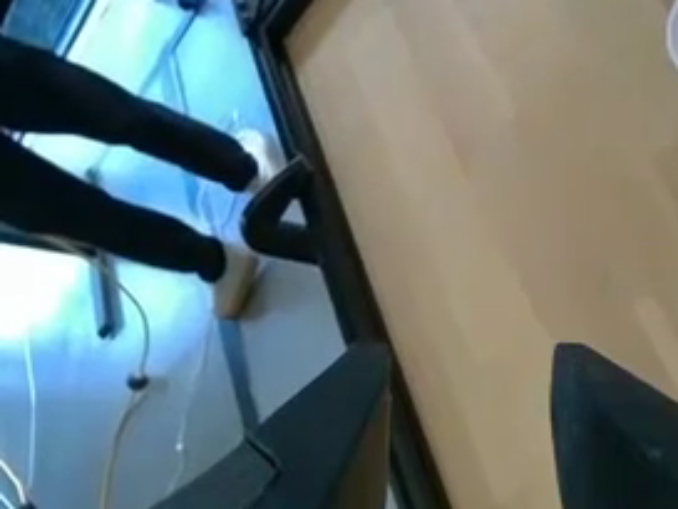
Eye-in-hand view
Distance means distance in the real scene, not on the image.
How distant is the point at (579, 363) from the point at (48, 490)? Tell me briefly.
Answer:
About 3.39m apart.
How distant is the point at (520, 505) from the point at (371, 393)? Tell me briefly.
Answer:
About 0.34m apart.
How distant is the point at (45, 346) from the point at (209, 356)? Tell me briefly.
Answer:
About 1.37m apart.
